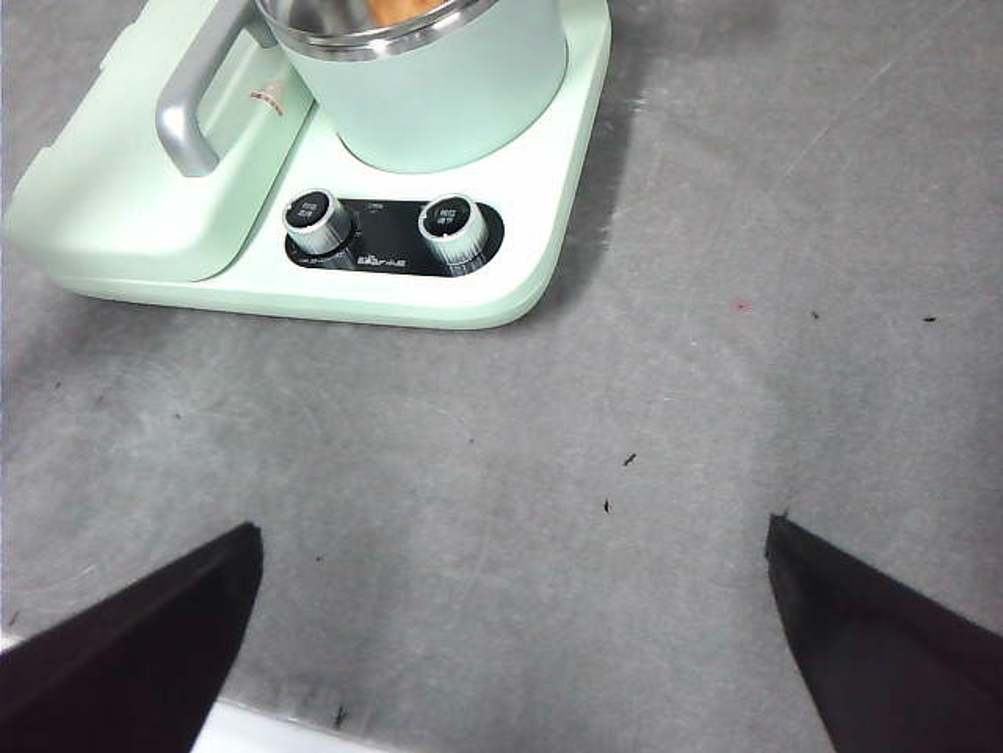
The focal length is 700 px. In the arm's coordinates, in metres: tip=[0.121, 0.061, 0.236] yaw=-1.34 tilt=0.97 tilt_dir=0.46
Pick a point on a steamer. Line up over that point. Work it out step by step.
Steamer: pixel (438, 96)
Where the gripper would land: (676, 707)
Gap right in the picture ~ -0.075 m
Gap up in the picture ~ 0.276 m
Picture right, in the arm's axes = (cos(yaw), sin(yaw)) = (cos(-1.34), sin(-1.34)) = (0.229, -0.973)
Picture up, in the arm's axes = (-sin(yaw), cos(yaw)) = (0.973, 0.229)
Move = gap right * picture right + gap up * picture up = -0.075 * (0.229, -0.973) + 0.276 * (0.973, 0.229) = (0.251, 0.136) m
Target = tip + move = (0.121, 0.061) + (0.251, 0.136) = (0.372, 0.197) m
Length of the move = sqrt(0.251**2 + 0.136**2) = 0.285 m
Lined up before the move (within 0.02 m)? 0.285 >= 0.02, so no
